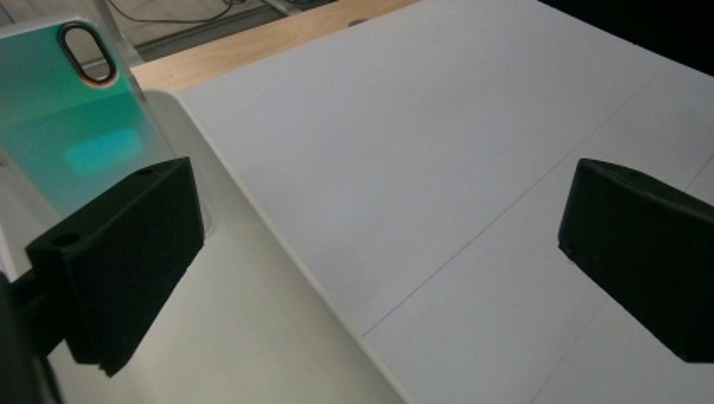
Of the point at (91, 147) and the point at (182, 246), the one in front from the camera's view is the point at (182, 246).
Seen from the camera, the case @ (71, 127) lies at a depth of 20.0 centimetres.
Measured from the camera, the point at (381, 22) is 47.8 centimetres away.
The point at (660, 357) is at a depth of 23.5 centimetres.
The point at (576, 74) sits 43.4 centimetres from the camera.
